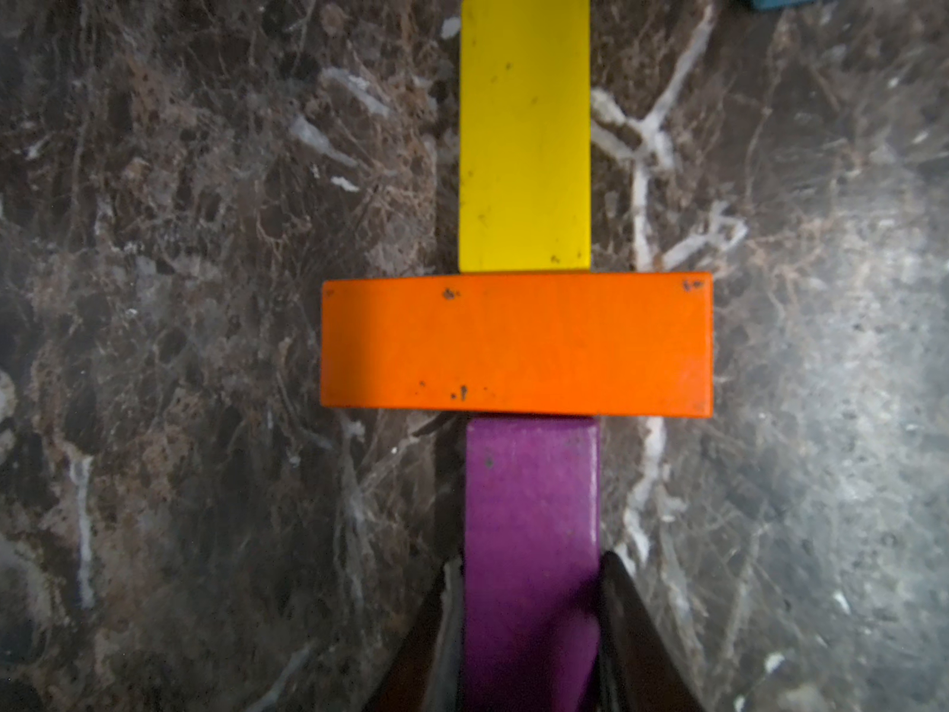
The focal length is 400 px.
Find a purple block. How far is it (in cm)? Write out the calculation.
Position in the image: (532, 487)
Opposite edges: (463, 564), (599, 564)
Apparent size = 599 - 463 = 136 px
Actual size ≈ 2.9 cm
Depth = focal length × actual size / apparent size = 400 × 2.9 / 136 = 8.5 cm
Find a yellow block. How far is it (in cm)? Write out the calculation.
Position in the image: (524, 135)
Opposite edges: (459, 136), (590, 136)
Apparent size = 590 - 459 = 131 px
Actual size ≈ 3.0 cm
Depth = focal length × actual size / apparent size = 400 × 3.0 / 131 = 9.2 cm
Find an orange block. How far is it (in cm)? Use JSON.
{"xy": [517, 345], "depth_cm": 8.8}
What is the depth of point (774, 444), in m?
0.093
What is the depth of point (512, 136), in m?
0.090
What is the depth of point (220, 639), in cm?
11.3
